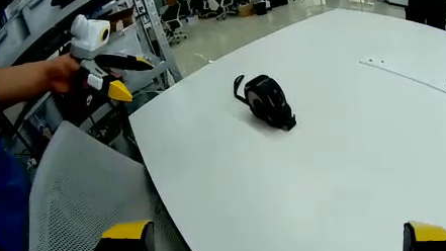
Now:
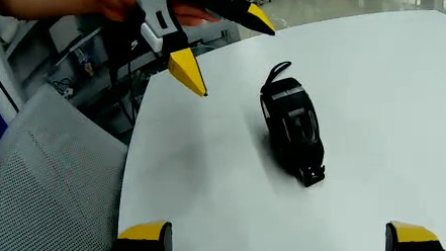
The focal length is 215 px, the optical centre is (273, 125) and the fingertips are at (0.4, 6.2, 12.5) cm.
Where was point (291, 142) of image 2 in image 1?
[275, 107]
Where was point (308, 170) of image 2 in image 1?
[286, 121]
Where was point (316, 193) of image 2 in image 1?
[295, 132]
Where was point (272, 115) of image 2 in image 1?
[260, 96]
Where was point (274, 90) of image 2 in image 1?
[256, 82]
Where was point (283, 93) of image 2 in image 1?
[261, 82]
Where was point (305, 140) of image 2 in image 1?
[280, 104]
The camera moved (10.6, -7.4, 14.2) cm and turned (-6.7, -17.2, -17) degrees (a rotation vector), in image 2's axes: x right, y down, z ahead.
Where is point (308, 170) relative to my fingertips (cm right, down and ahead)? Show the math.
Match in image 1: (286, 121)
Lens distortion: small
With the camera's turn undone = (286, 121) rotated by (6.7, 17.2, 17) degrees = (358, 109)
Shift in y = 109 - 170 = -61 px
Pixels from centre = 109 - 125 = -16 px
Depth = (focal length * move down - pixels from centre * move ahead) / shift = (215 * (-7.4) - (-16) * 14.2) / (-61) = (-1591 - (-227.2)) / (-61) = -1363.8 / (-61) = 22.4 cm
Right of the camera: about 3.7 cm
Down from the camera: about 4.9 cm
From the fingertips = (right, down, depth) - fingertips = (3.7, 4.9, 22.4) - (0.4, 6.2, 12.5) = (3.3, -1.3, 9.9) cm
Between the fingers? no
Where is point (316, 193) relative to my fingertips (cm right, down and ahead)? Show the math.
Match in image 1: (295, 132)
Lens distortion: small
With the camera's turn undone = (295, 132) rotated by (6.7, 17.2, 17) degrees = (364, 123)
Shift in y = 123 - 193 = -70 px
Pixels from centre = 123 - 125 = -2 px
Depth = (focal length * move down - pixels from centre * move ahead) / shift = (215 * (-7.4) - (-2) * 14.2) / (-70) = (-1591 - (-28.4)) / (-70) = -1562.6 / (-70) = 22.3 cm
Right of the camera: about 4.7 cm
Down from the camera: about 7.5 cm
From the fingertips = (right, down, depth) - fingertips = (4.7, 7.5, 22.3) - (0.4, 6.2, 12.5) = (4.3, 1.3, 9.8) cm
Between the fingers? no
